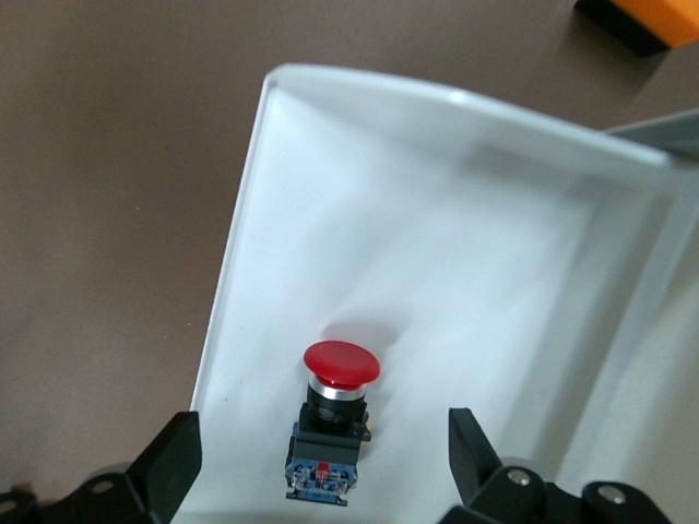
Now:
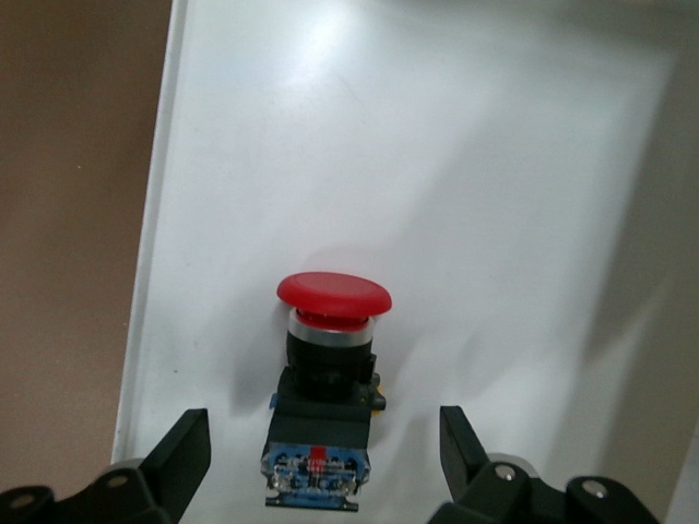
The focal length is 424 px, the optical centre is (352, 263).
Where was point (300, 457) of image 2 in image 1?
[311, 468]
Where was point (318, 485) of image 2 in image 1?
[322, 487]
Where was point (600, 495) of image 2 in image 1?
on the gripper
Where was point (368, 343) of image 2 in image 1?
[362, 396]
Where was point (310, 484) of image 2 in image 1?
[316, 486]
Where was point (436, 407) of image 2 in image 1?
[406, 439]
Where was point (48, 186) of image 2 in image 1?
[115, 223]
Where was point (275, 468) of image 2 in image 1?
[294, 474]
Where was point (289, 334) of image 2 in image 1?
[310, 387]
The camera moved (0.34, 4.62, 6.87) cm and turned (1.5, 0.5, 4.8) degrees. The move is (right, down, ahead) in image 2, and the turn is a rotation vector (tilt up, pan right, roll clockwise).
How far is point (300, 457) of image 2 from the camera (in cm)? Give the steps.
In image 1: (311, 468)
Lens distortion: small
With the camera's turn undone = (311, 468) rotated by (-1.5, -0.5, -4.8) degrees = (325, 485)
Parallax in y = 485 - 457 = 28 px
Pixels from centre = 485 - 263 = 222 px
Depth = (focal length × move down - pixels from centre × move ahead) / parallax = (424 × 4.62 - 222 × 6.87) / 28 = (1958.88 - 1525.14) / 28 = 433.74 / 28 = 15.5 cm
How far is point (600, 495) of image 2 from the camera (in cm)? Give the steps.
In image 1: it moves with the camera, so can't triangulate
Depth by eye ≈ 9.4 cm
